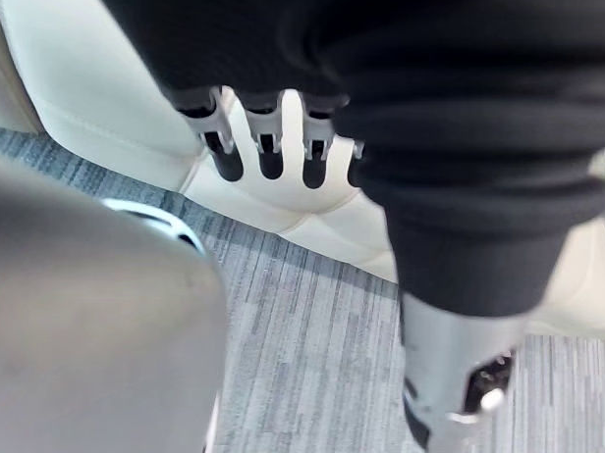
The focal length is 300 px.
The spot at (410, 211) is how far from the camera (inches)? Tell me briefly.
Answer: The camera is separated from the spot at (410, 211) by 2.1 in.
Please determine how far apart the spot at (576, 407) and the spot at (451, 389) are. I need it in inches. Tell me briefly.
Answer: The spot at (576, 407) and the spot at (451, 389) sit about 73.4 in from each other.
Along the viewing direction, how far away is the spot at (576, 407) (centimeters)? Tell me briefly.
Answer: The distance from the camera to the spot at (576, 407) is 126.1 cm.
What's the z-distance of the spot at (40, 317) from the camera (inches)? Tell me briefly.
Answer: The spot at (40, 317) appears at a camera distance of 3.6 in.
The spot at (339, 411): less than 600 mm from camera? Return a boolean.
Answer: false
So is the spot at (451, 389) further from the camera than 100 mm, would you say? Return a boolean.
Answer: false
